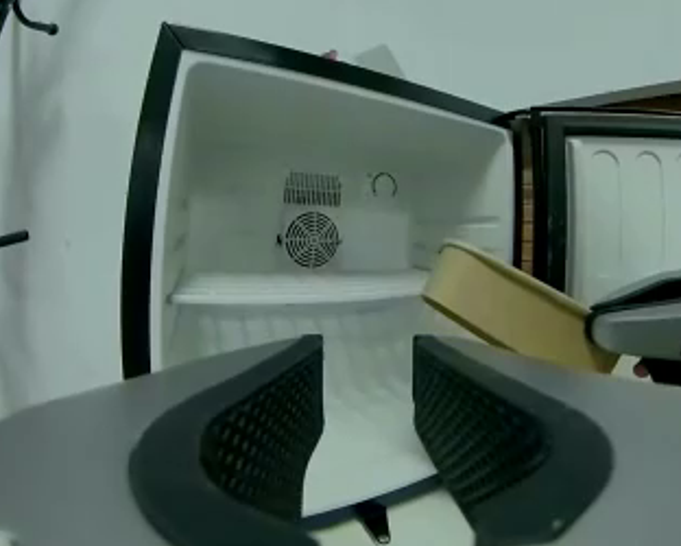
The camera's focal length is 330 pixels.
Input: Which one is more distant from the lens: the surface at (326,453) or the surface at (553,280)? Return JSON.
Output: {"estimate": "surface at (326,453)"}
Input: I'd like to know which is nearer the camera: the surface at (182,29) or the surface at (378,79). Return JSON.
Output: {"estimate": "surface at (182,29)"}
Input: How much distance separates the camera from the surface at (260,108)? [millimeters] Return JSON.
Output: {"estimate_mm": 310}
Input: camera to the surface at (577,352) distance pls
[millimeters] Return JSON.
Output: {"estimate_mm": 190}
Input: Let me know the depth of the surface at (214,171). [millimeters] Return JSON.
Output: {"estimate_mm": 415}
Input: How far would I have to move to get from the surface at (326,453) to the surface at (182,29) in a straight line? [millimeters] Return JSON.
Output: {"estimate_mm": 469}
